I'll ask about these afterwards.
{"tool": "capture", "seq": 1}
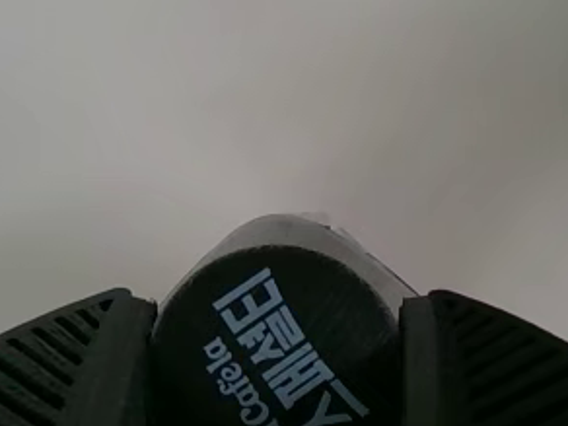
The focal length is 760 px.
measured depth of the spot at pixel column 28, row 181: 34.5 centimetres
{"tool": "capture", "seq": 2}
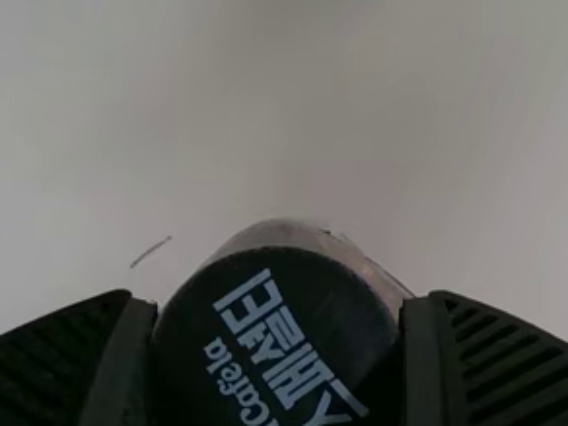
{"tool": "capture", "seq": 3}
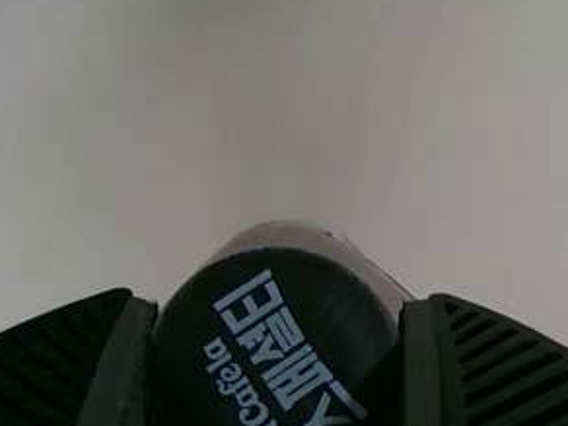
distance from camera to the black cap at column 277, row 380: 11.3 centimetres
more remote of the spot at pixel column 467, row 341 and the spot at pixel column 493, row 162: the spot at pixel column 493, row 162
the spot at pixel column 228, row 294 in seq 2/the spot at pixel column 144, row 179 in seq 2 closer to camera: the spot at pixel column 228, row 294 in seq 2
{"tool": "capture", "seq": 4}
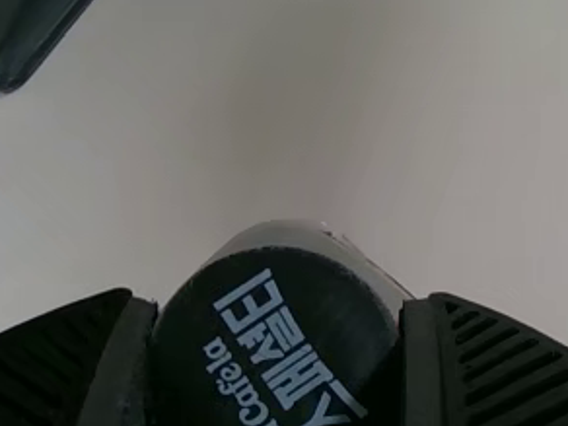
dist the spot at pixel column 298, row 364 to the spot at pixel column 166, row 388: 2.1 centimetres
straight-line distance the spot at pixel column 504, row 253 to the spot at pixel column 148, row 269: 15.5 centimetres
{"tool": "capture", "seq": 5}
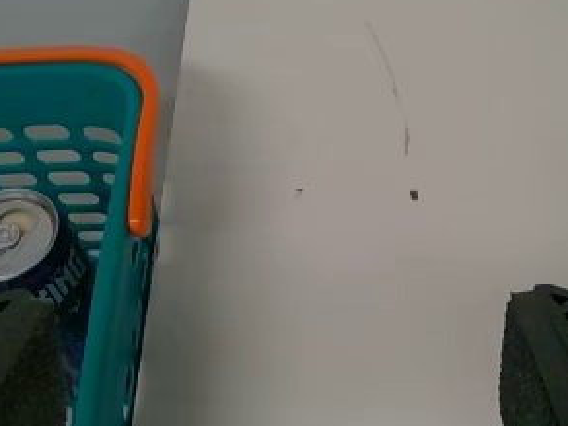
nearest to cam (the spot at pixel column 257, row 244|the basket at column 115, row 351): the basket at column 115, row 351
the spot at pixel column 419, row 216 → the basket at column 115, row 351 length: 16.3 centimetres
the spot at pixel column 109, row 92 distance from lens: 39.4 centimetres
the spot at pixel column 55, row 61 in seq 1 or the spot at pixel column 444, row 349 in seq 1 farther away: the spot at pixel column 55, row 61 in seq 1
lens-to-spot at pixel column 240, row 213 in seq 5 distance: 38.8 centimetres
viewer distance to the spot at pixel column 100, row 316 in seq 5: 28.4 centimetres
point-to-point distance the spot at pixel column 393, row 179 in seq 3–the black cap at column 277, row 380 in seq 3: 24.1 centimetres
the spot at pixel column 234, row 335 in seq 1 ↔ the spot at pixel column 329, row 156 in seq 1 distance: 22.9 centimetres
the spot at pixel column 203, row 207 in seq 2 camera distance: 35.8 centimetres
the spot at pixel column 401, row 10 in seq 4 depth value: 37.9 centimetres
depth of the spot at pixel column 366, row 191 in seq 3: 34.4 centimetres
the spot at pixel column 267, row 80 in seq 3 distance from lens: 37.1 centimetres
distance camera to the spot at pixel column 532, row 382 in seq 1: 9.6 centimetres
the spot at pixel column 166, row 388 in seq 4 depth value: 11.7 centimetres
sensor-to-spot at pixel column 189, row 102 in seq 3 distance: 37.0 centimetres
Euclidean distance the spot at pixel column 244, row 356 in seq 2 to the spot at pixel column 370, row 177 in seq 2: 24.8 centimetres
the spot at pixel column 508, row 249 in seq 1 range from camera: 31.6 centimetres
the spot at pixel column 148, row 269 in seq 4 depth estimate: 33.7 centimetres
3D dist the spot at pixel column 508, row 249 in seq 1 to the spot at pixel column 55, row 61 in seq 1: 22.6 centimetres
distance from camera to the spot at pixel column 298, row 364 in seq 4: 11.3 centimetres
